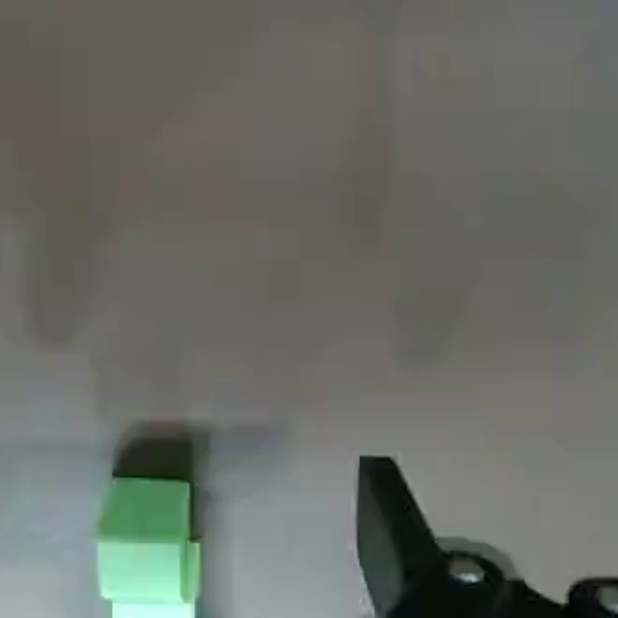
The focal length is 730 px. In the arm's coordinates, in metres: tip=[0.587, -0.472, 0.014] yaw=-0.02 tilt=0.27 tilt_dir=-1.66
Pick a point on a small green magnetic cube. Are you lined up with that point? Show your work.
Small green magnetic cube: at (145, 566)
Going straight down, the gripper lands at: (180, 426)
Gap right in the picture ≈ -0.007 m
Gap up in the picture ≈ -0.022 m
Picture right, in the arm's axes = (cos(yaw), sin(yaw)) = (cos(-0.02), sin(-0.02)) = (1.000, -0.020)
Picture up, in the arm's axes = (-sin(yaw), cos(yaw)) = (0.020, 1.000)
Move = gap right * picture right + gap up * picture up = -0.007 * (1.000, -0.020) + (-0.022) * (0.020, 1.000) = (-0.007, -0.022) m
Goal = tip + move = (0.587, -0.472) + (-0.007, -0.022) = (0.580, -0.494) m
Distance to move = sqrt((-0.007)^2 + (-0.022)^2) = 0.023 m
Lined up (within 0.02 m)? 0.023 >= 0.02, so no
